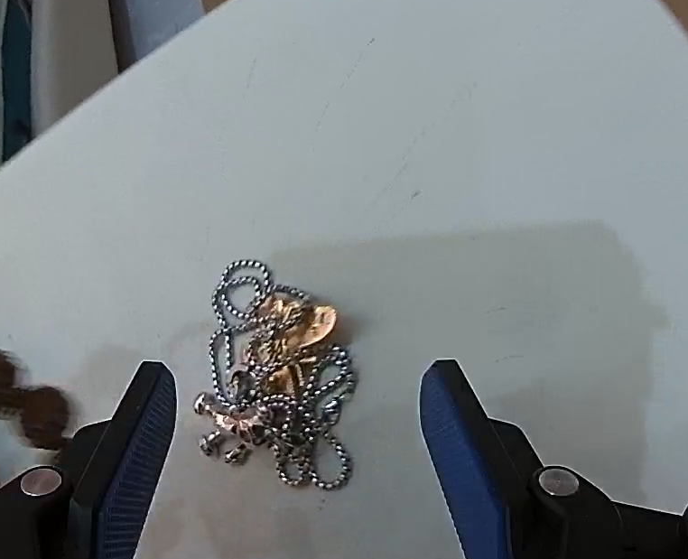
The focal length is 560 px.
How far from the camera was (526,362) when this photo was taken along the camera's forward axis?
147 millimetres

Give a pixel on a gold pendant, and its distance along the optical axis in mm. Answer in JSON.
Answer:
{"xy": [282, 371], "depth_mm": 174}

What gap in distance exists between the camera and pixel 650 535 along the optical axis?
0.236 feet

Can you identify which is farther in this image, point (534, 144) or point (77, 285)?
point (77, 285)

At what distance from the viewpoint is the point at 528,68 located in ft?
0.530

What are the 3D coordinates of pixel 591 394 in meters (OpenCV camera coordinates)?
(0.067, 0.032, 0.138)

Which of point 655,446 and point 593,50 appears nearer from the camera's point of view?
point 655,446

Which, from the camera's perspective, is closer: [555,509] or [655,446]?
[555,509]

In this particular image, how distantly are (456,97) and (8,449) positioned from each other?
0.806 feet

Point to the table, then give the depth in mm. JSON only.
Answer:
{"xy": [467, 64], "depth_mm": 170}

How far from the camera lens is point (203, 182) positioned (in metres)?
0.205

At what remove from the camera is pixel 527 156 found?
6.21 inches

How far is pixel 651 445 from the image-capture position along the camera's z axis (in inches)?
5.05

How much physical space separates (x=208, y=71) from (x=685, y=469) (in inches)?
8.79

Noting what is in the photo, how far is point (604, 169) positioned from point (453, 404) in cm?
9.0

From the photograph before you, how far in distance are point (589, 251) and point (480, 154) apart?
0.045 meters

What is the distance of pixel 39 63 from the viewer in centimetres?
57.7

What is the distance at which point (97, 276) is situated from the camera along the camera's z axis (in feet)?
0.714

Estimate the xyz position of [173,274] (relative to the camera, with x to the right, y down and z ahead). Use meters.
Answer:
(-0.063, -0.001, 0.202)
